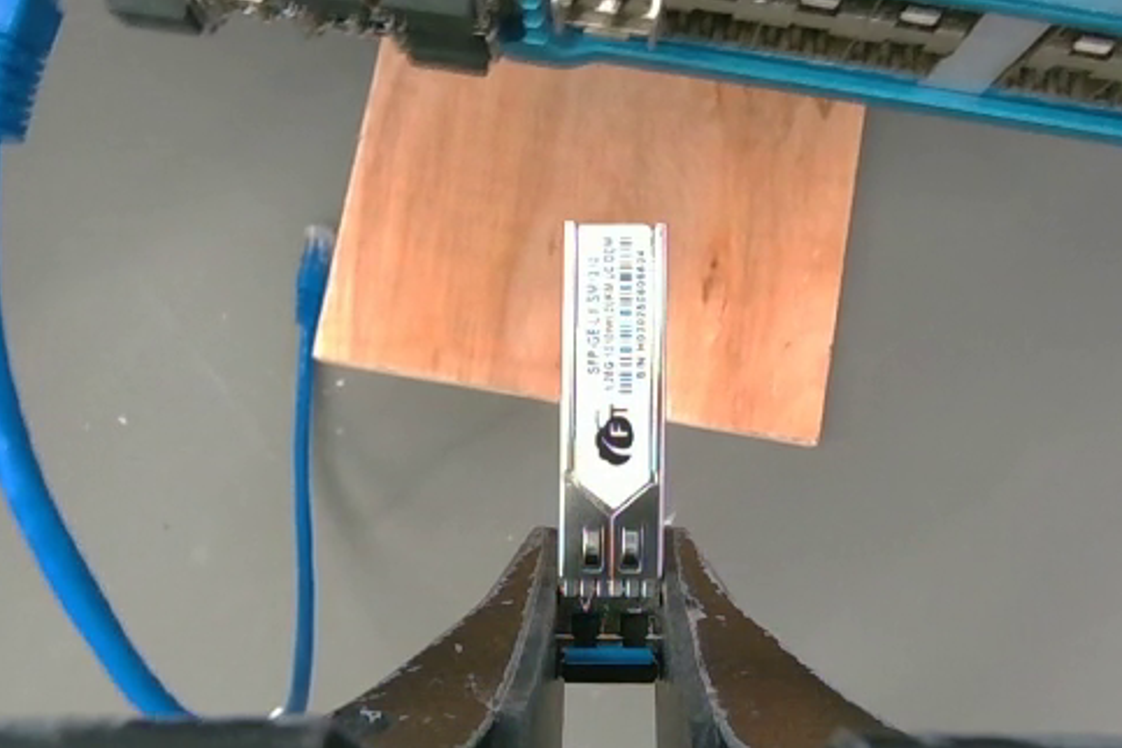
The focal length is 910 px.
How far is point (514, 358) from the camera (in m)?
0.39
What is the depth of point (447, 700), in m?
0.08
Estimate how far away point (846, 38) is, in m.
0.14
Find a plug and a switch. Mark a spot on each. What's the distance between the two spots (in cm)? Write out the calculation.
Plug: pixel (612, 356), depth ≈ 12.1 cm
Switch: pixel (897, 31), depth ≈ 12.9 cm
Offset across the image ≈ 6.2 cm
Depth offset = 12.9 - 12.1 = 0.8 cm
Distance = √(offset across the image² + depth offset²) = √(6.2² + 0.8²) = 6.3 cm
